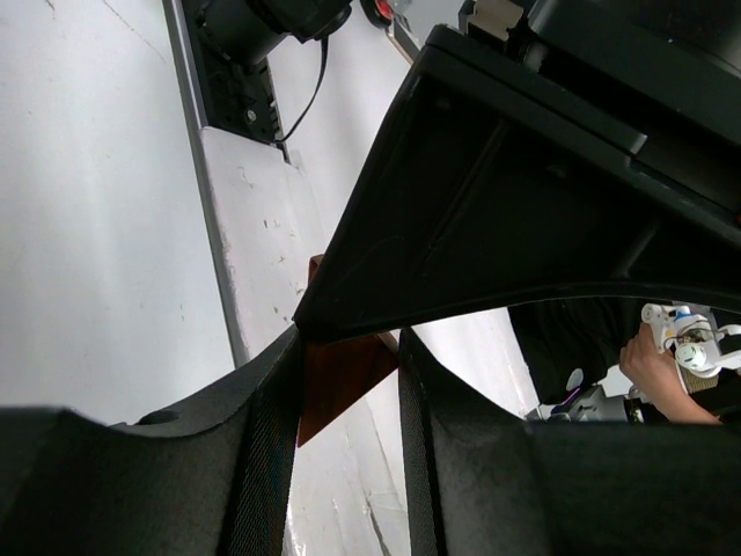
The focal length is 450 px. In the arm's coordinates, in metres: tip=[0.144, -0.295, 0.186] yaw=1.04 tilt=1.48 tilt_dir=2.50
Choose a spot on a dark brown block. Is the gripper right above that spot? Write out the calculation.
Dark brown block: at (342, 380)
Where the gripper would land: (350, 334)
Error right in the image ≈ -0.005 m
Error up in the image ≈ -0.018 m
Image right, in the arm's axes = (cos(yaw), sin(yaw)) = (cos(1.04), sin(1.04)) = (0.506, 0.862)
Image up, in the arm's axes = (-sin(yaw), cos(yaw)) = (-0.862, 0.506)
Move = error right * image right + error up * image up = -0.005 * (0.506, 0.862) + (-0.018) * (-0.862, 0.506) = (0.013, -0.013) m
Goal = tip + move = (0.144, -0.295) + (0.013, -0.013) = (0.157, -0.308) m
Length of the move = sqrt(0.013^2 + (-0.013)^2) = 0.018 m
Lined up (within 0.02 m)? 0.018 < 0.02, so yes
